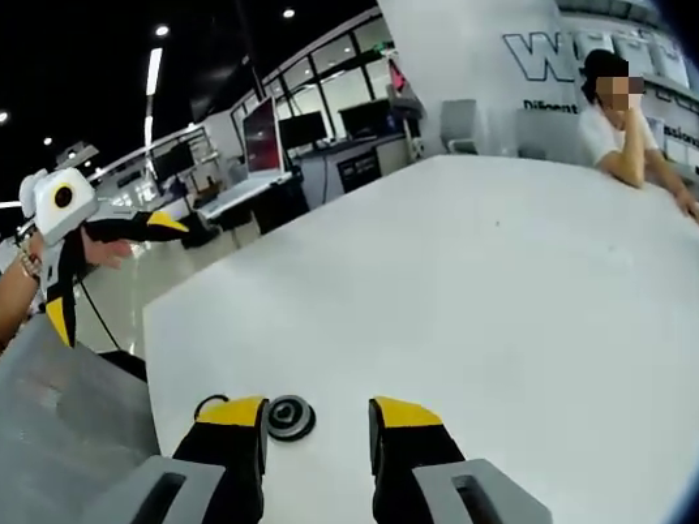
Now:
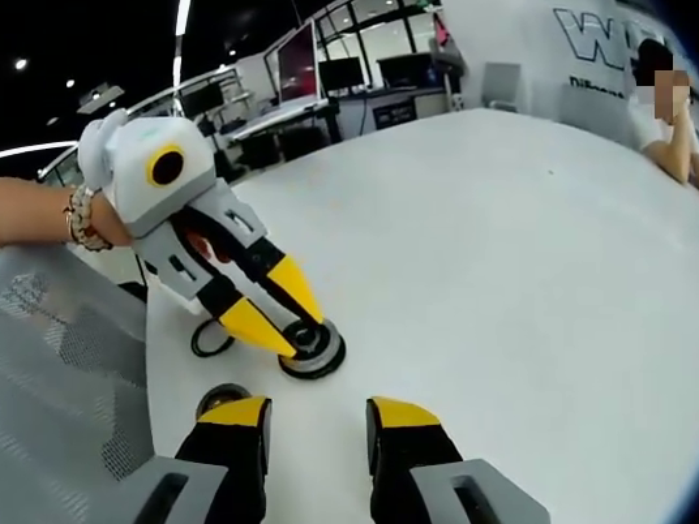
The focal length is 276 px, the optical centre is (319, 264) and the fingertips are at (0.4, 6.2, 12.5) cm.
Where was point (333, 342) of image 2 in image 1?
[305, 413]
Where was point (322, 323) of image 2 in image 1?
[296, 399]
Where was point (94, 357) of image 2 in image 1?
[110, 432]
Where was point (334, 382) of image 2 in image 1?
[310, 442]
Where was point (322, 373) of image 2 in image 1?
[300, 435]
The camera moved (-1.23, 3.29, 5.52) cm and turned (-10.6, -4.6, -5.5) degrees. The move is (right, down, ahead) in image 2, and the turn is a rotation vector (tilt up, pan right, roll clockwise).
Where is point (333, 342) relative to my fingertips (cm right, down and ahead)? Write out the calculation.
In image 1: (305, 413)
Lens distortion: too large to triangulate
Depth: about 16.4 cm
Right of the camera: about 0.8 cm
Down from the camera: about 4.8 cm
From the fingertips = (right, down, depth) - fingertips = (0.8, 4.8, 16.4) - (0.4, 6.2, 12.5) = (0.4, -1.4, 3.9) cm
Would the fingertips close on that exact spot? no
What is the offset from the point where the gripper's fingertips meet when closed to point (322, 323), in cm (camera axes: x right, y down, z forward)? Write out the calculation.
In image 1: (296, 399)
Lens distortion: too large to triangulate
Depth: about 17.5 cm
Right of the camera = (x - centre x) * depth / focal length = (322 - 319) * 17.5 / 276 = 0.2 cm
Down from the camera = (y - centre y) * depth / focal length = (323 - 264) * 17.5 / 276 = 3.7 cm
From the fingertips = (right, down, depth) - fingertips = (0.2, 3.7, 17.5) - (0.4, 6.2, 12.5) = (-0.2, -2.5, 5.0) cm
Would the fingertips close on that exact spot? no
